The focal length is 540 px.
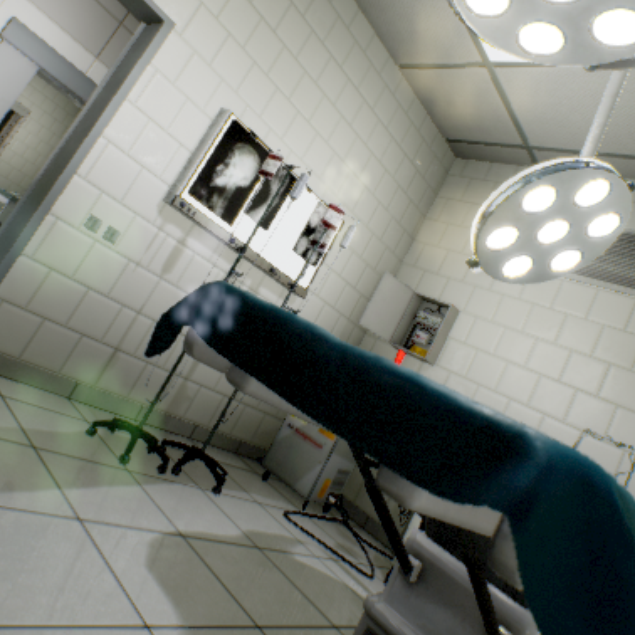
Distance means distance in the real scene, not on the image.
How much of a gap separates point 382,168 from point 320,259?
3.35 feet

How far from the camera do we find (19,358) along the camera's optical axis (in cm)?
287

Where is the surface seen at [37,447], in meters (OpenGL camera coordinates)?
(-1.17, -0.52, -2.27)

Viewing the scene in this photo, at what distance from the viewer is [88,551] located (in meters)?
1.78

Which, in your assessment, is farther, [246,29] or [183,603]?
[246,29]

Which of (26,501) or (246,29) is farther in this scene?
(246,29)

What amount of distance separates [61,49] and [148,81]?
328 cm

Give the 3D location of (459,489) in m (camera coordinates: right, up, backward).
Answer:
(0.14, -0.17, -0.60)

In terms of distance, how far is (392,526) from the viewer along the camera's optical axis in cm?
137

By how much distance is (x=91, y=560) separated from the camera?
1745 millimetres

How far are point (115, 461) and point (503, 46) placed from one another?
2407 millimetres

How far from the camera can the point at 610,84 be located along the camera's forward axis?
7.74 feet

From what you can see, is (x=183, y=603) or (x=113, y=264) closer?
(x=183, y=603)

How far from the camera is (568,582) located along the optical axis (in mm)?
547

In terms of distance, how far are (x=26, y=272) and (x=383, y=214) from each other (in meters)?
2.94

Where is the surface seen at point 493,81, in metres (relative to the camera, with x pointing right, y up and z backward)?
(1.29, 1.76, -3.83)

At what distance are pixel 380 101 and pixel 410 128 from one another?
19.3 inches

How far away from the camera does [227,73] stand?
10.3ft

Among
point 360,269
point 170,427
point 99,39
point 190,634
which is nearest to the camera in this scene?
point 190,634

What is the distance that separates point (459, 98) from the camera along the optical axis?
4.21 meters

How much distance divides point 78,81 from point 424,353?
14.6 ft

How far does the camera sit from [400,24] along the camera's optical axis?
144 inches

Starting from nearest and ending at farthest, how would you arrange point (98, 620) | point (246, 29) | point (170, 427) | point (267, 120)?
1. point (98, 620)
2. point (246, 29)
3. point (267, 120)
4. point (170, 427)
